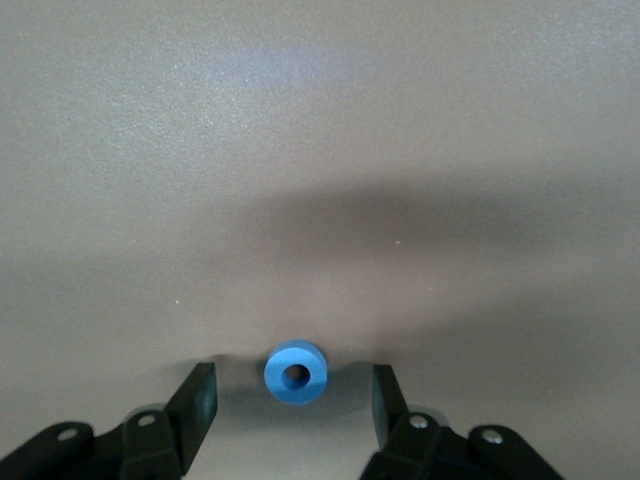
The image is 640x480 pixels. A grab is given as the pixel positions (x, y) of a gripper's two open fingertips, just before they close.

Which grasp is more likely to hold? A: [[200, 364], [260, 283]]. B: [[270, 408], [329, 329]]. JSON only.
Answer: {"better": "B", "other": "misses"}

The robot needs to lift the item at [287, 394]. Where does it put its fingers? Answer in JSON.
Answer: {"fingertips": [[241, 359], [353, 378]]}

